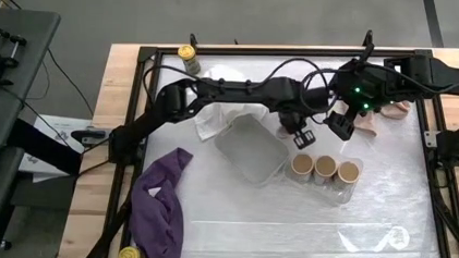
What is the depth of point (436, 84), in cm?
59.6
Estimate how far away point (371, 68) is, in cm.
61.2
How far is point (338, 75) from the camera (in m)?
0.717
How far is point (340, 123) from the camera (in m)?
0.711
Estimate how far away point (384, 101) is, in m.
0.671
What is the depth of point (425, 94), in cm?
60.3
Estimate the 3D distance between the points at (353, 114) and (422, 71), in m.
0.191
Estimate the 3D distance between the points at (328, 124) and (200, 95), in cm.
27.8
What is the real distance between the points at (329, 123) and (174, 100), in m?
0.338
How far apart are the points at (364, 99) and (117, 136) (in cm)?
64.1
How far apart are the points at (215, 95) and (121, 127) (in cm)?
33.3
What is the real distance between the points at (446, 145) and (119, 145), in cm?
84.1
